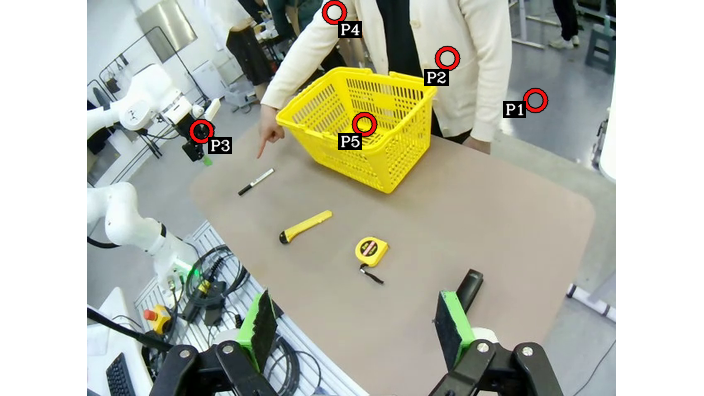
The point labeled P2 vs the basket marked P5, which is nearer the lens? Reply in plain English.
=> the point labeled P2
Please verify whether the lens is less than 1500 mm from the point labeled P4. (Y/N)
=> Y
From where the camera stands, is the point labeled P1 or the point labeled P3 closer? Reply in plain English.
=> The closer one is the point labeled P3.
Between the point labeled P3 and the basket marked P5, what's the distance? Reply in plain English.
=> 483 mm or so.
